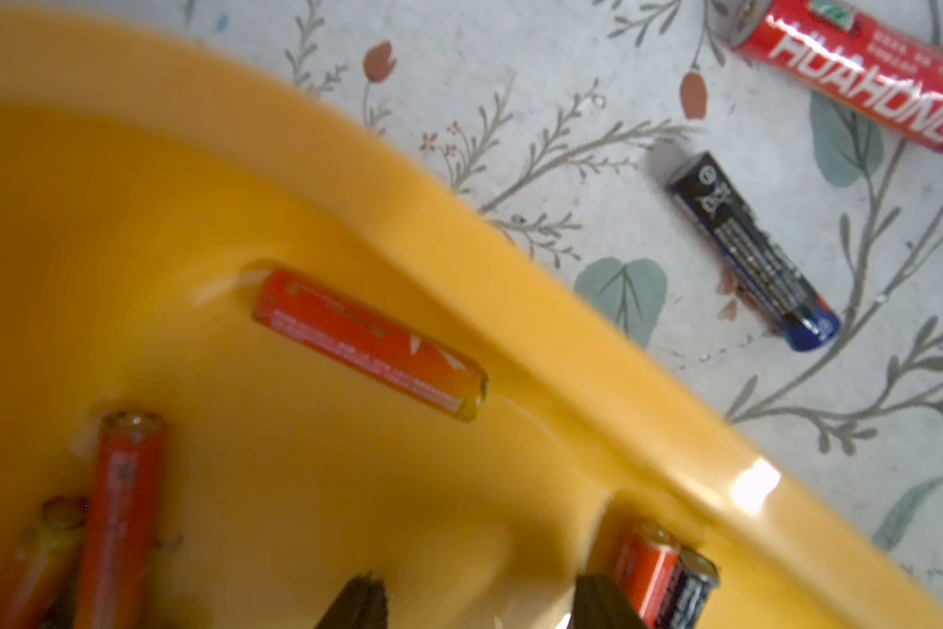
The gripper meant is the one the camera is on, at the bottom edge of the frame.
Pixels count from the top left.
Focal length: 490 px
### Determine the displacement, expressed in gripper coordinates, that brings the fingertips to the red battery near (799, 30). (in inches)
right: 2in, up: 4in and forward: 1in

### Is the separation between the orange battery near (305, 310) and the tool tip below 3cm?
no

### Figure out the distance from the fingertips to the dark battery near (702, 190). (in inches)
approx. 3in

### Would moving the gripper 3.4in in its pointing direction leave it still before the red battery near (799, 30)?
no

